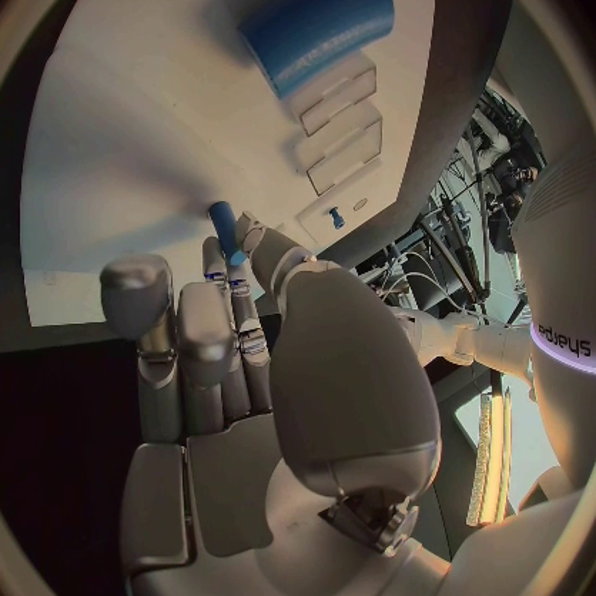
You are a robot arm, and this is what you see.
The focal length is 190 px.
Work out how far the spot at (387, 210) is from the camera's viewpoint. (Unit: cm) around 35.9 cm
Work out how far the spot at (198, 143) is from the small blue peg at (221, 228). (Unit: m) around 0.048 m
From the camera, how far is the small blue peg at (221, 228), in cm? around 12.0 cm
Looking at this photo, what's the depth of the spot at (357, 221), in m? around 0.313 m
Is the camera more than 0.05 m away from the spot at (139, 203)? yes
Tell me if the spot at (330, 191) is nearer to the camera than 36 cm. yes
